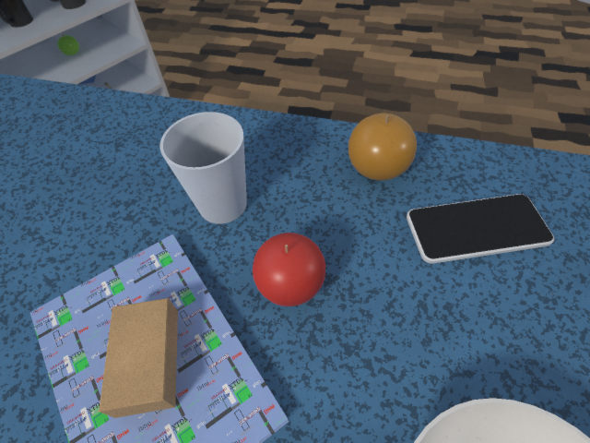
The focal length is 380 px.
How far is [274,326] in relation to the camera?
1.273 feet

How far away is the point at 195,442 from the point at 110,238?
25.7 centimetres

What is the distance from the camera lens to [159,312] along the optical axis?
35.3cm

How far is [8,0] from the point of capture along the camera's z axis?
3.488 ft

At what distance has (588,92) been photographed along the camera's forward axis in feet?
5.11

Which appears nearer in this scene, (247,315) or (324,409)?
(324,409)

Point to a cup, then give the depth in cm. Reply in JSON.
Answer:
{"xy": [206, 149], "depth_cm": 45.1}

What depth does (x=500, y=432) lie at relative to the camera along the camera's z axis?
0.31 m

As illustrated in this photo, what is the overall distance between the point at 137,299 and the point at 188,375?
100 mm

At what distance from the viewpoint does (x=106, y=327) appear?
0.38m

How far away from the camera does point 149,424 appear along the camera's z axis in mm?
328

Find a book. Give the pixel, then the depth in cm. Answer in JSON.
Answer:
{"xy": [204, 366], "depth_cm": 35.4}

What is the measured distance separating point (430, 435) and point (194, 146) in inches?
14.32

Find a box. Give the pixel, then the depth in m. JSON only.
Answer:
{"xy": [140, 359], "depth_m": 0.328}

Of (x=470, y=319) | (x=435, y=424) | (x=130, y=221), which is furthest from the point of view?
(x=130, y=221)

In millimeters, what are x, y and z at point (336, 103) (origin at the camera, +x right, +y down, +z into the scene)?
(174, -487, 1592)

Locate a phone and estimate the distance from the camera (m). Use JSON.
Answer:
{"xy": [477, 228], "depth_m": 0.435}

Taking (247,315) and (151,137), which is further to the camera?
(151,137)

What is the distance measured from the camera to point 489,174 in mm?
491

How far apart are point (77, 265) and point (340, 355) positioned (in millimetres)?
312

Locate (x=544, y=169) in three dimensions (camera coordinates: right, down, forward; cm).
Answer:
(31.9, -6.7, 49.2)
